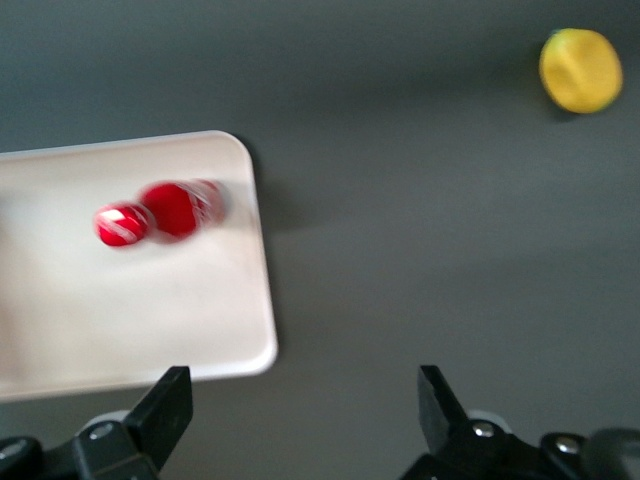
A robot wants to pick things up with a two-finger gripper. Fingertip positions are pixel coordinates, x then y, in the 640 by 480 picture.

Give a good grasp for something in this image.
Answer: [[556, 31], [585, 117]]

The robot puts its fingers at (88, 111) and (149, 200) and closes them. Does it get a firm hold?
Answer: No

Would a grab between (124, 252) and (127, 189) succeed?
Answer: Yes

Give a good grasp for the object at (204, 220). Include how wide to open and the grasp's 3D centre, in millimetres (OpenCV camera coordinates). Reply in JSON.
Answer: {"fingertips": [[145, 184], [161, 254]], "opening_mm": 50, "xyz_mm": [-120, -14, 270]}

